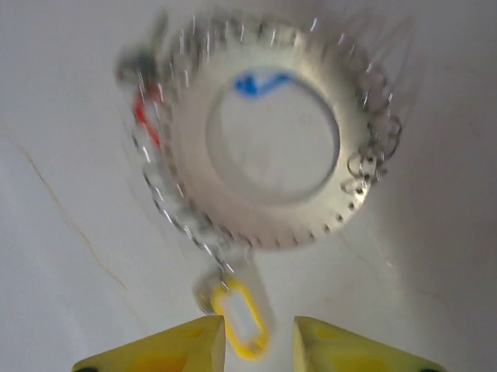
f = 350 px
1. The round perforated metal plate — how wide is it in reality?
13.5 centimetres
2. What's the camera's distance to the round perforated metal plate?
22.9 centimetres
